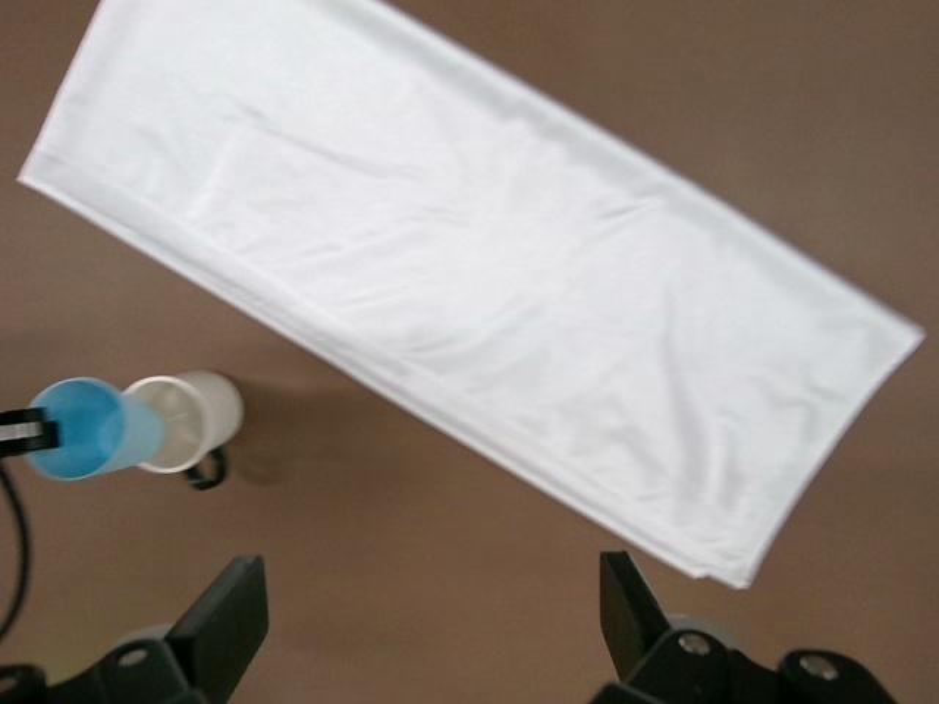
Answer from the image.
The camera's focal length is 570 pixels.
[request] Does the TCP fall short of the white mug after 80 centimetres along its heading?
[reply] No
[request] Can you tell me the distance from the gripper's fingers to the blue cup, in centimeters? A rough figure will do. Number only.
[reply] 37
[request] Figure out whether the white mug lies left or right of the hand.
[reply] left
